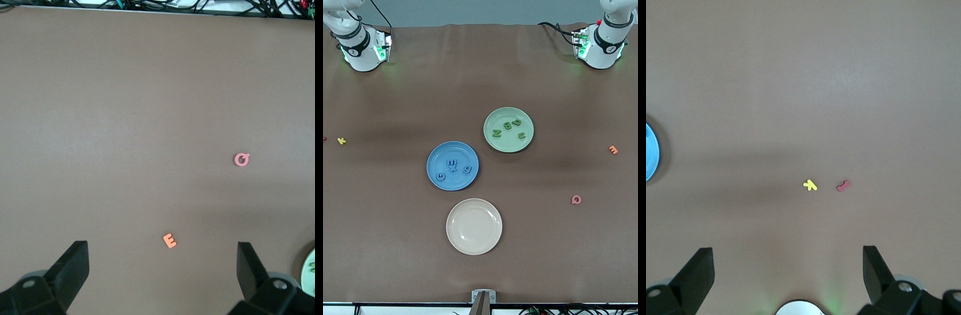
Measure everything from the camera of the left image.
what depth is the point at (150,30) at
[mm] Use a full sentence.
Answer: In this image, the depth of the point at (150,30) is roughly 617 mm.
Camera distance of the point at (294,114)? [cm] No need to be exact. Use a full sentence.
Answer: Measured from the camera, the point at (294,114) is 60 cm away.
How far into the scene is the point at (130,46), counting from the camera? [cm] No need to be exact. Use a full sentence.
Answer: The point at (130,46) lies at roughly 62 cm from the camera.
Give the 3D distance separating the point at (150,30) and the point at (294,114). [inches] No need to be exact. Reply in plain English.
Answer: Straight-line distance, the point at (150,30) to the point at (294,114): 16 in.
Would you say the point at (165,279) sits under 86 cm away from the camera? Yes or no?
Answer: Yes
